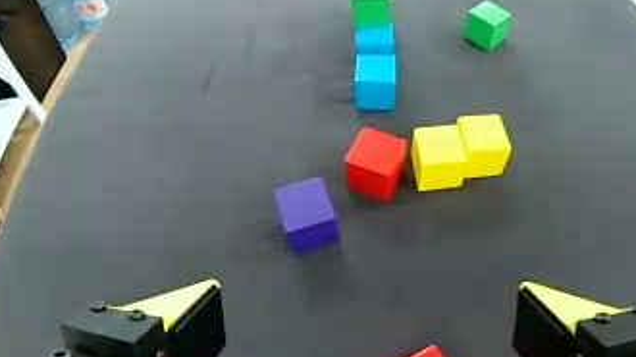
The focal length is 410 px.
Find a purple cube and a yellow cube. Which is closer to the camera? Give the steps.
Purple cube: pixel (303, 203), depth ~ 22.9 cm
Yellow cube: pixel (436, 145), depth ~ 25.3 cm
Comparison: 22.9 < 25.3
Closer to the camera: purple cube
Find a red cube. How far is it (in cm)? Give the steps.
Location: (376, 155)
Opposite edges: (364, 193), (384, 134)
Apparent size = sqrt((384 - 364)**2 + (193 - 134)**2) = 62 px
Actual size ~ 3.9 cm
Depth = focal length * actual size / apparent size = 410 * 3.9 / 62 = 25.8 cm
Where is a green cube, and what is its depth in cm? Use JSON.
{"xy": [488, 24], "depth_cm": 33.6}
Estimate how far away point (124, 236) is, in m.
0.245
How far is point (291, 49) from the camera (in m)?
0.363
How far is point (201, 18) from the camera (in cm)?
40.4
